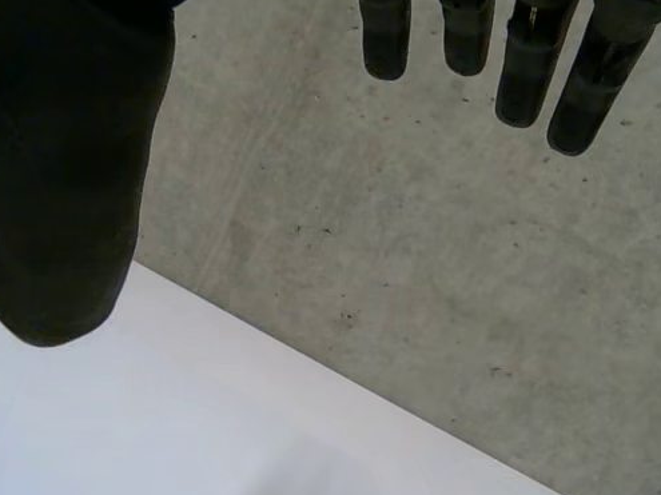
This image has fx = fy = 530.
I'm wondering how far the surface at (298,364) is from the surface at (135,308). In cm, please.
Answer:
roughly 21.6 cm
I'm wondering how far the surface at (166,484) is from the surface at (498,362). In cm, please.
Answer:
roughly 41.5 cm
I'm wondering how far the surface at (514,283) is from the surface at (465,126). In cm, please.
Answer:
roughly 20.3 cm
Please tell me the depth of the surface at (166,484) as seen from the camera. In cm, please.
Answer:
roughly 45.7 cm
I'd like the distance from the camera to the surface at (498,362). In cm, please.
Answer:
roughly 65.9 cm
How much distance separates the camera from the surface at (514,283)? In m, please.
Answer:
roughly 0.641 m
